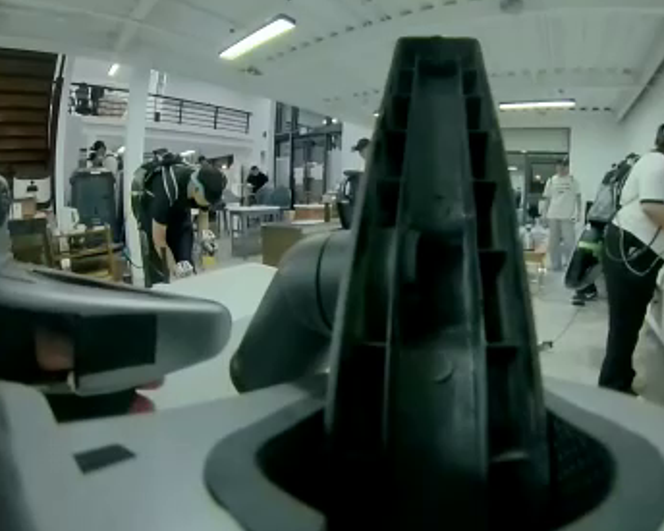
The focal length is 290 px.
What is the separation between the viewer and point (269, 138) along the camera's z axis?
523.4 centimetres

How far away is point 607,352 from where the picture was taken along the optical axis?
3.316 ft

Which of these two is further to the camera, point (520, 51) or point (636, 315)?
point (520, 51)

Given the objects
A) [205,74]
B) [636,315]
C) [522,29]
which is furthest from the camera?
[205,74]

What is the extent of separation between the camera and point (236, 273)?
1.869 m

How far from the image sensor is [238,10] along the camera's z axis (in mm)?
2446

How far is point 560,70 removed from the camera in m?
2.581

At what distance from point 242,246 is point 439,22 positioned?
4082 millimetres

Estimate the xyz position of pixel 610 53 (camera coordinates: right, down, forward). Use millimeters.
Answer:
(3068, -2528, 1788)

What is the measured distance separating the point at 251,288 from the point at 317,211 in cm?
328.1

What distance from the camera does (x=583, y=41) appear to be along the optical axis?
1801mm

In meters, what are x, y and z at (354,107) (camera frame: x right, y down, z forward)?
(0.251, -2.754, 4.752)

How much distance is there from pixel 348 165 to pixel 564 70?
147.99 inches

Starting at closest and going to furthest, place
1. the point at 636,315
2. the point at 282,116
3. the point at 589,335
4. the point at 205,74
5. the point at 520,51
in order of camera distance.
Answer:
the point at 636,315
the point at 589,335
the point at 520,51
the point at 205,74
the point at 282,116

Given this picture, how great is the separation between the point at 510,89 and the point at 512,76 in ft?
0.716

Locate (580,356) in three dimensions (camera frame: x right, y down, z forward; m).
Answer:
(1.526, 0.664, 1.409)

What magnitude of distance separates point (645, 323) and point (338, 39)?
14.027ft

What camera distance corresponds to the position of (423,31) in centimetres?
235.2

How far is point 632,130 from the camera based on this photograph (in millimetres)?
2535

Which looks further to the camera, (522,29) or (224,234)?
(224,234)

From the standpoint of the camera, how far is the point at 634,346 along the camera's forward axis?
894 millimetres

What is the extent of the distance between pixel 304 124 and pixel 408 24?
2.998 m

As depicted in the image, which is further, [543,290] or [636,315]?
[543,290]
